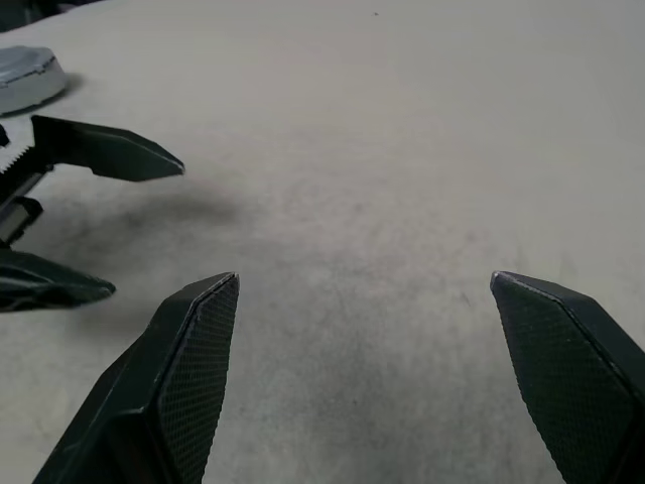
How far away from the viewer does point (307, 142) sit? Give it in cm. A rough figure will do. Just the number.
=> 28
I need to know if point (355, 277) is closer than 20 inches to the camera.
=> yes
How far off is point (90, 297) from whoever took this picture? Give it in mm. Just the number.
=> 141
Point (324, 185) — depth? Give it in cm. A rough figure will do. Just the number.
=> 24
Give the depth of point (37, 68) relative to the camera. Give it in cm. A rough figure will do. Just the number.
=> 35
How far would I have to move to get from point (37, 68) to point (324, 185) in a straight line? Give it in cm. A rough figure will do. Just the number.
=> 30
